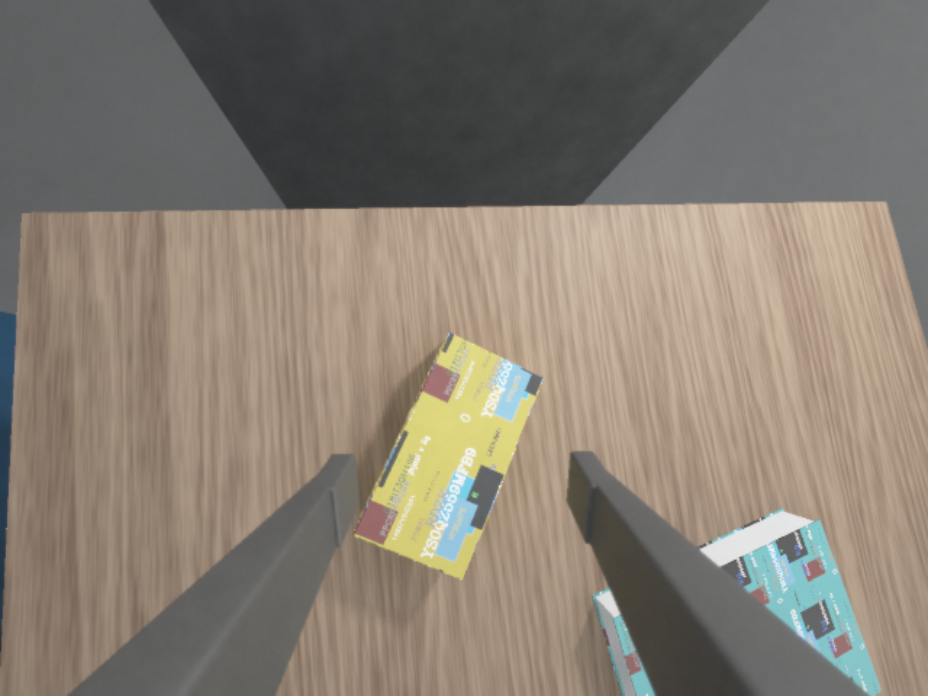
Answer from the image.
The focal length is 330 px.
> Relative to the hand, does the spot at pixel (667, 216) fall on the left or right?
The spot at pixel (667, 216)? right.
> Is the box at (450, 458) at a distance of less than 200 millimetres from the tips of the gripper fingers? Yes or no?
yes
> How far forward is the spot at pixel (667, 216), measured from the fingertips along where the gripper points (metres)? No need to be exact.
That'd be 0.23 metres.
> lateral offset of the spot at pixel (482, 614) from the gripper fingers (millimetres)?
Just about 14 millimetres to the right.
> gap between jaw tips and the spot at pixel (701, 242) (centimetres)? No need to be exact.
33 centimetres from the fingertips.
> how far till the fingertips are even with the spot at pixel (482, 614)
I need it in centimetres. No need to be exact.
Roughly 9 centimetres ahead of the tips.
